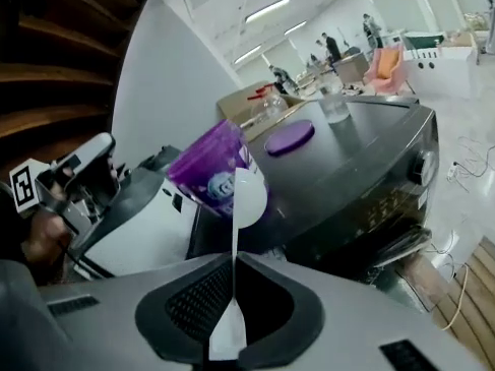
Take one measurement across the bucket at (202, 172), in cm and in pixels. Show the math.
True size: about 14.1 cm
Edge pixels: (195, 200), (241, 130)
Apparent size = sqrt((241 - 195)^2 + (200 - 130)^2) = 84 px
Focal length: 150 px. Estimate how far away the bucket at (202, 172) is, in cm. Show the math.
Distance from the camera = focal length * true size / apparent size = 150 * 14.1 / 84 = 25.2 cm
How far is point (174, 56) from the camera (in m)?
1.138
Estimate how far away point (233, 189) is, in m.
0.252
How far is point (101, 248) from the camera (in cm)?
35.6
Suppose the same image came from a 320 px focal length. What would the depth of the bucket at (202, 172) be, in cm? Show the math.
Distance from the camera = focal length * true size / apparent size = 320 * 14.1 / 84 = 53.7 cm
